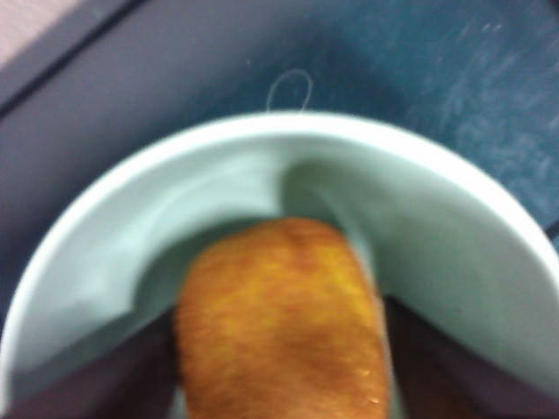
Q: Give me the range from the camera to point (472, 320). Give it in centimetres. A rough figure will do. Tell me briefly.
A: The distance between the lens and point (472, 320) is 10cm.
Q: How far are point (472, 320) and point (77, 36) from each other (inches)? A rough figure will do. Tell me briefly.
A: Measured in 3D, the distance from point (472, 320) to point (77, 36) is 6in.
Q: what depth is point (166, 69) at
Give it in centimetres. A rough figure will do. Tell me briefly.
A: Point (166, 69) lies at roughly 14cm from the camera.
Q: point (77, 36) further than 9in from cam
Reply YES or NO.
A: NO
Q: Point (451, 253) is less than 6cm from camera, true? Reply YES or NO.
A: NO
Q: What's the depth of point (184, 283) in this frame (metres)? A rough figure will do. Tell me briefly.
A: Measured from the camera, point (184, 283) is 0.10m away.
